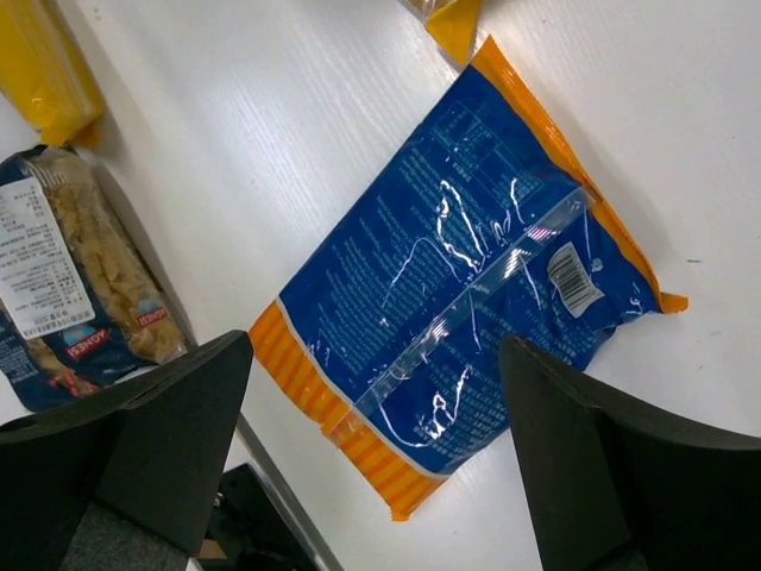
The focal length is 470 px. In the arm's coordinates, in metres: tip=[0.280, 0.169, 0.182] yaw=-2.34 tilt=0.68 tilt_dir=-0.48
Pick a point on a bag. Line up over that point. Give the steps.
Bag: pixel (476, 268)
Spot straight below the gripper: (432, 267)
Gap right in the picture ≈ 0.025 m
Gap up in the picture ≈ 0.002 m
Picture right, in the arm's axes = (cos(yaw), sin(yaw)) = (cos(-2.34), sin(-2.34)) = (-0.696, -0.718)
Picture up, in the arm's axes = (-sin(yaw), cos(yaw)) = (0.718, -0.696)
Move = gap right × picture right + gap up × picture up = 0.025 × (-0.696, -0.718) + 0.002 × (0.718, -0.696) = (-0.016, -0.019) m
Target = tip + move = (0.280, 0.169) + (-0.016, -0.019) = (0.264, 0.150) m
Distance to move = √((-0.016)² + (-0.019)²) = 0.025 m
Lined up already (within 0.02 m)? 0.025 ≥ 0.02, so no
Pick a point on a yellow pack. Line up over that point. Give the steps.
Yellow pack: pixel (42, 64)
Spot straight below the gripper: (432, 267)
Gap right in the picture ≈ -0.267 m
Gap up in the picture ≈ 0.124 m
Picture right, in the arm's axes = (cos(yaw), sin(yaw)) = (cos(-2.34), sin(-2.34)) = (-0.696, -0.718)
Picture up, in the arm's axes = (-sin(yaw), cos(yaw)) = (0.718, -0.696)
Move = gap right × picture right + gap up × picture up = -0.267 × (-0.696, -0.718) + 0.124 × (0.718, -0.696) = (0.275, 0.105) m
Target = tip + move = (0.280, 0.169) + (0.275, 0.105) = (0.555, 0.274) m
Distance to move = √(0.275² + 0.105²) = 0.294 m
Lined up already (within 0.02 m)? 0.294 ≥ 0.02, so no
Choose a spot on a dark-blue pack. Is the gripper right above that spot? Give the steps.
Dark-blue pack: pixel (70, 286)
Spot straight below the gripper: (432, 267)
Gap right in the picture ≈ -0.242 m
Gap up in the picture ≈ -0.020 m
Picture right, in the arm's axes = (cos(yaw), sin(yaw)) = (cos(-2.34), sin(-2.34)) = (-0.696, -0.718)
Picture up, in the arm's axes = (-sin(yaw), cos(yaw)) = (0.718, -0.696)
Move = gap right × picture right + gap up × picture up = -0.242 × (-0.696, -0.718) + (-0.020) × (0.718, -0.696) = (0.154, 0.188) m
Target = tip + move = (0.280, 0.169) + (0.154, 0.188) = (0.434, 0.357) m
Distance to move = √(0.154² + 0.188²) = 0.243 m
Lined up (within 0.02 m)? 0.243 ≥ 0.02, so no
